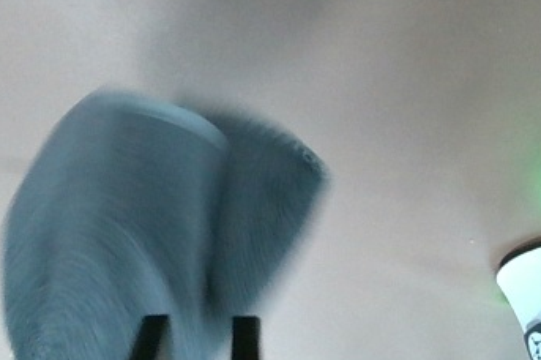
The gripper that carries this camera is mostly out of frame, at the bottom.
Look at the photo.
<question>left or right for the towel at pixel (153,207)</question>
<answer>Left.</answer>
<question>What is the forward (approach-axis) distance from the jaw tips to the towel, in mm?</question>
<answer>~69 mm.</answer>
